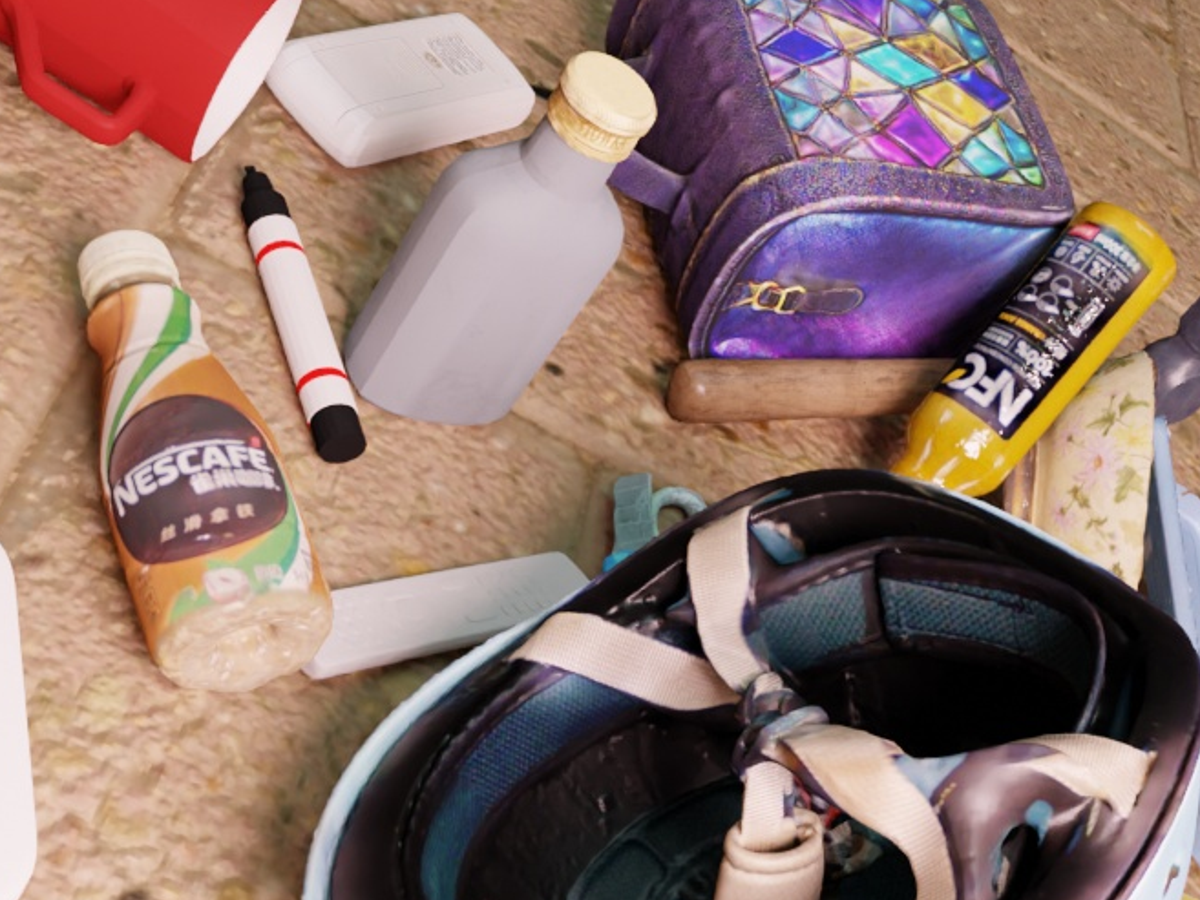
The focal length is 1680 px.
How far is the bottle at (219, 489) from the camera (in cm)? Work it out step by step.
Opposite edges: (94, 239), (263, 685)
True size across the line of sight ≈ 16.0 cm
Size in the image = √((263 - 94)² + (685 - 239)²) = 477 px
Depth = focal length × true size / size in the image = 1680 × 16.0 / 477 = 56.4 cm
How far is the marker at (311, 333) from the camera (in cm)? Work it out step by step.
Opposite edges: (245, 167), (348, 461)
True size across the line of sight ≈ 12.2 cm
Size in the image = √((348 - 245)² + (461 - 167)²) = 312 px
Depth = focal length × true size / size in the image = 1680 × 12.2 / 312 = 65.7 cm
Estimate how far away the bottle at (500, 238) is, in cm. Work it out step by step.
Opposite edges: (628, 64), (394, 413)
True size across the line of sight ≈ 15.7 cm
Size in the image = √((628 - 394)² + (413 - 64)²) = 420 px
Depth = focal length × true size / size in the image = 1680 × 15.7 / 420 = 62.8 cm
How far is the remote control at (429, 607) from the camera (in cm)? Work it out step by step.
Opposite edges: (324, 640), (587, 580)
True size across the line of sight ≈ 9.8 cm
Size in the image = √((587 - 324)² + (640 - 580)²) = 270 px
Depth = focal length × true size / size in the image = 1680 × 9.8 / 270 = 61.0 cm
